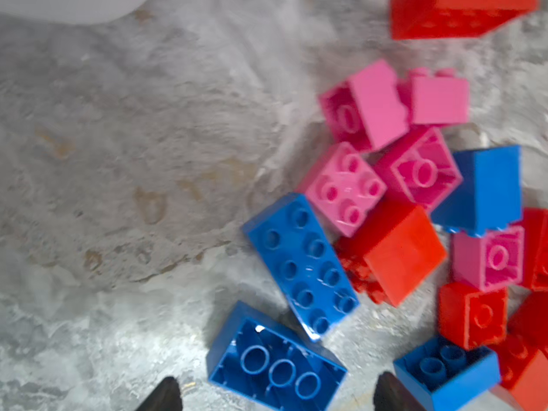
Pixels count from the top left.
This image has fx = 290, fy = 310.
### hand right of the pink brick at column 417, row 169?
no

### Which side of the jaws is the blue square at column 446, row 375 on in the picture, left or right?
right

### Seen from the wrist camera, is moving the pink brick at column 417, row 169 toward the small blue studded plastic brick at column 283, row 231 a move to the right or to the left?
left

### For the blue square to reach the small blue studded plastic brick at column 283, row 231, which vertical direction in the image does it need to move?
up

